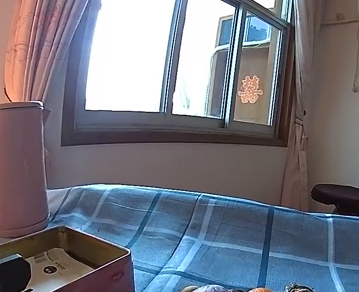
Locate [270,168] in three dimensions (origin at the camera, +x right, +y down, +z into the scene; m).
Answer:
(0.722, 0.169, 2.326)

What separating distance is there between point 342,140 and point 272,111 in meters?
0.68

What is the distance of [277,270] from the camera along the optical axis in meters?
0.37

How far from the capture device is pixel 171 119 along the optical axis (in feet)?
5.65

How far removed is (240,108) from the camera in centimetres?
222.1

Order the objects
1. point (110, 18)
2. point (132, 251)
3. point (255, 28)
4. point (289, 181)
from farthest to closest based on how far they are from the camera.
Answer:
point (289, 181)
point (255, 28)
point (110, 18)
point (132, 251)

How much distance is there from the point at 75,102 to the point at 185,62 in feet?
2.53

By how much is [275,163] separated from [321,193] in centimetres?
51.3

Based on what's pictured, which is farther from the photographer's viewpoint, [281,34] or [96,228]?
[281,34]

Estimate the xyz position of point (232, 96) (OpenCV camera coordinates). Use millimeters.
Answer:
(343, -345, 2023)

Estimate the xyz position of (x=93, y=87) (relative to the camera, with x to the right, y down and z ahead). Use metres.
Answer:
(-0.427, -0.303, 1.428)

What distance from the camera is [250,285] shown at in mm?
331

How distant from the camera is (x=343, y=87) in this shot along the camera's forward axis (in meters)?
2.36

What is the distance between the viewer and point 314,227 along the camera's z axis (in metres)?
0.44

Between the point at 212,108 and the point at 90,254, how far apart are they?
1.73 meters

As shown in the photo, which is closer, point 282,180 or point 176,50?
point 176,50

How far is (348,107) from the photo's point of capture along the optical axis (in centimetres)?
231.5

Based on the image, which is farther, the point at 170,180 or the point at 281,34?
the point at 281,34

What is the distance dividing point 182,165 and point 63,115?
767mm

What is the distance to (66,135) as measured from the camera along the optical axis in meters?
1.27

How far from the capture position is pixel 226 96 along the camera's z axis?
2.03 m

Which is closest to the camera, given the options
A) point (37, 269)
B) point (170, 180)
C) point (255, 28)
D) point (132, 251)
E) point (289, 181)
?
point (37, 269)

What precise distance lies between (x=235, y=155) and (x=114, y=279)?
71.42 inches
